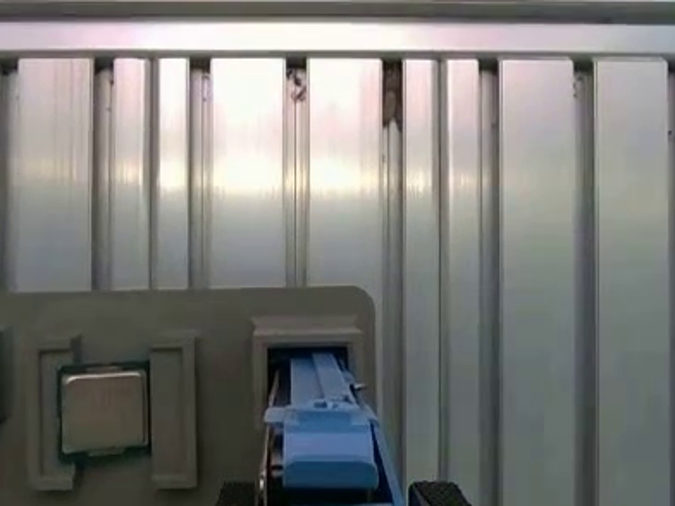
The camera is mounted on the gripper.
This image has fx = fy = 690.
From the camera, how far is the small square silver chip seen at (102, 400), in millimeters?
around 260 millimeters

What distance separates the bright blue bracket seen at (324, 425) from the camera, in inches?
around 5.4 inches

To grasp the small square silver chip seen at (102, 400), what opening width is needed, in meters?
around 0.032 meters

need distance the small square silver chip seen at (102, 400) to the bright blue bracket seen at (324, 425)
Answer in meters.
around 0.147 meters

